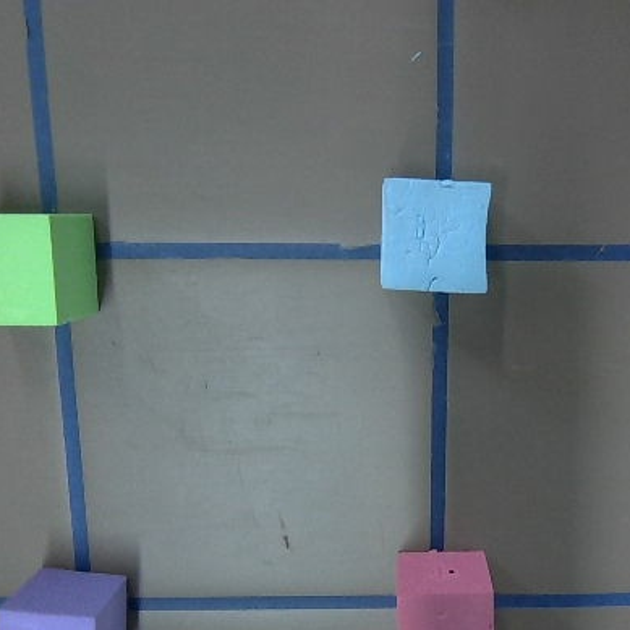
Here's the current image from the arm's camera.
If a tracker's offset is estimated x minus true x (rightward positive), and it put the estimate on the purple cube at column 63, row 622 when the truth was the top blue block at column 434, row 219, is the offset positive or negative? Negative.
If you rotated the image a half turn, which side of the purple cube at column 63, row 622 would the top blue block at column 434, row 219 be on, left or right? Left.
